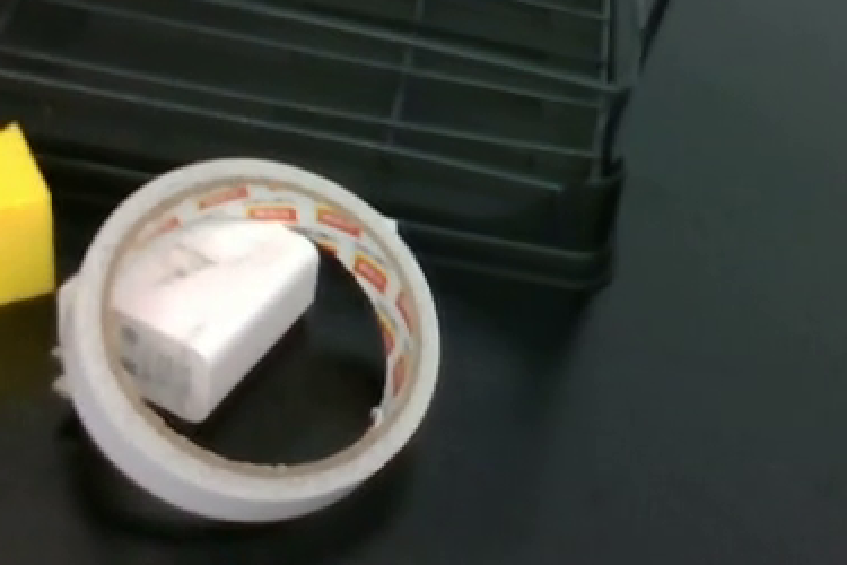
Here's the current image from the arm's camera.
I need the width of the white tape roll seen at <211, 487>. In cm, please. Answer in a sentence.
To grasp the white tape roll seen at <211, 487>, the gripper must open about 9.5 cm.

